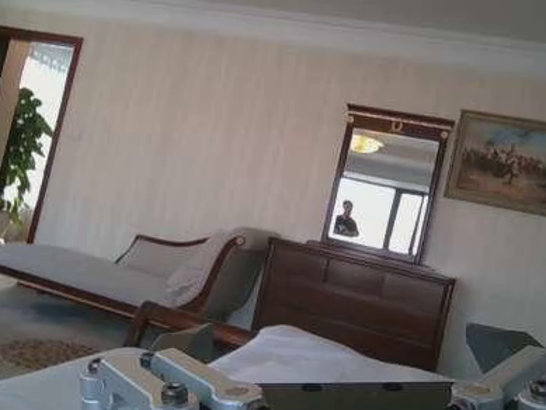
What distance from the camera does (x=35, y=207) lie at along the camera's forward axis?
4.445 m

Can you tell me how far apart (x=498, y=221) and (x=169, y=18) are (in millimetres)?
2809

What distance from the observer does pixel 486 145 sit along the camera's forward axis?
3470 mm

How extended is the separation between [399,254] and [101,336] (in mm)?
1938

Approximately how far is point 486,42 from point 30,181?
3909mm

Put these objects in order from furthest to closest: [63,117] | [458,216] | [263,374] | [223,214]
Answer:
[63,117]
[223,214]
[458,216]
[263,374]

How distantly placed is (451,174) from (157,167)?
210.5 cm

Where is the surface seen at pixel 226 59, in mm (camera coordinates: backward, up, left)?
(-4080, 1064, 334)

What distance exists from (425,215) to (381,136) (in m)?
0.602

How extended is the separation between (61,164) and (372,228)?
2475 millimetres

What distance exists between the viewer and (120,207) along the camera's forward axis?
13.856ft

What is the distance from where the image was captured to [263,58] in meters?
3.993

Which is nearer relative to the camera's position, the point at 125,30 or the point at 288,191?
the point at 288,191

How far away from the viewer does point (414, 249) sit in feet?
11.561

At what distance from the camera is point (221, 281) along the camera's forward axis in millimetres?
3275

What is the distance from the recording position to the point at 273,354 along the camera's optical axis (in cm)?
148.8

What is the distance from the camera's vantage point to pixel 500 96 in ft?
11.409

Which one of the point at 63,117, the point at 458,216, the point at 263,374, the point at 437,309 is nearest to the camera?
the point at 263,374

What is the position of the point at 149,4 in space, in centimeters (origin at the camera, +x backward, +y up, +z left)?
(-431.1, 153.7, 94.3)

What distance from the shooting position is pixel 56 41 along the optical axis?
14.865 feet

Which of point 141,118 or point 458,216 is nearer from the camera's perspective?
point 458,216

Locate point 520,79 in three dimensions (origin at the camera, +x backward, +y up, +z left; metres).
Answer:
(-3.450, 0.810, -1.588)

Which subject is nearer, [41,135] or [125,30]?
[125,30]
